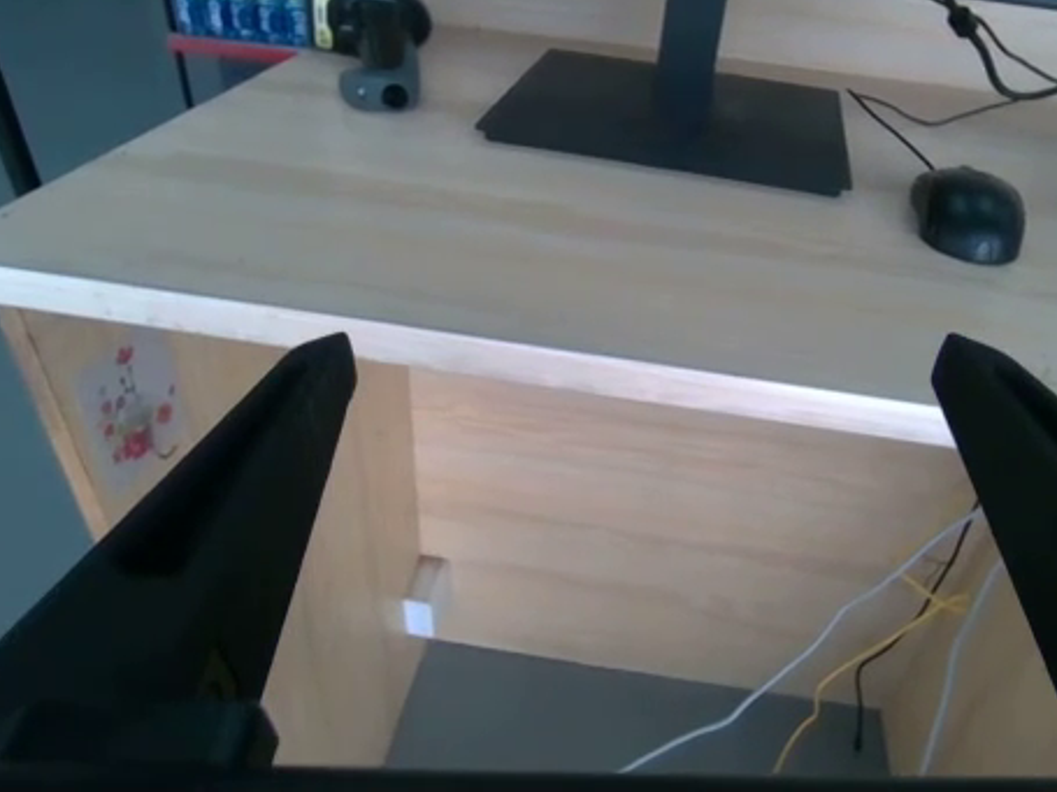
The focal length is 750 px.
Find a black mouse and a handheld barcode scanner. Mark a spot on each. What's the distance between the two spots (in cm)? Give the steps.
Black mouse: pixel (974, 212), depth ≈ 37.0 cm
Handheld barcode scanner: pixel (384, 49), depth ≈ 46.5 cm
Gap in the image plane ≈ 34.4 cm
Depth gap = 46.5 − 37.0 = 9.5 cm
Total distance = √(gap in the image plane² + depth gap²) = √(34.4² + 9.5²) = 35.7 cm
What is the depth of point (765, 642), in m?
1.038
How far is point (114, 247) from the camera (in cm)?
29.3
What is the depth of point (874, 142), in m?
0.491
